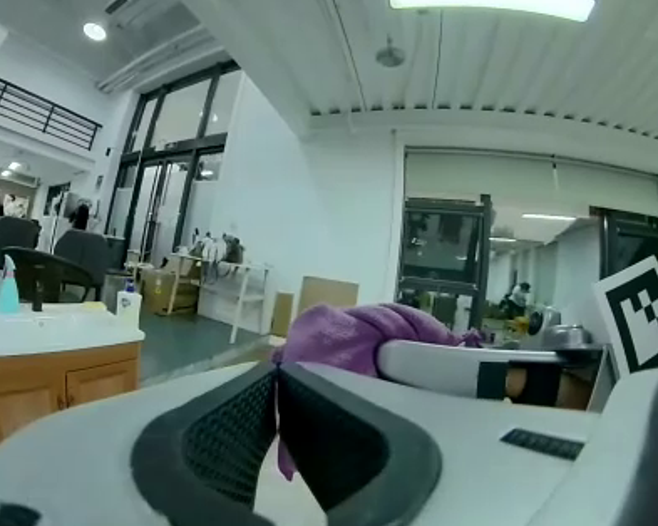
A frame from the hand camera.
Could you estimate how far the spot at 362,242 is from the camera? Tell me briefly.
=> About 2.72 metres.
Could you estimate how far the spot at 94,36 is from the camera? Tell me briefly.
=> About 2.46 metres.
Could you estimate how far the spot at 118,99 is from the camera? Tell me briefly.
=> About 4.00 metres.
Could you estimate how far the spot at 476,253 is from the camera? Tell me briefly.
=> About 2.70 metres.
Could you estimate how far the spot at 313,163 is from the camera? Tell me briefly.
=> About 2.88 metres.
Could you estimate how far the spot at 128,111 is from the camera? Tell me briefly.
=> About 4.00 metres.
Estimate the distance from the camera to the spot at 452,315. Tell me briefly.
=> The camera is 2.75 metres from the spot at 452,315.
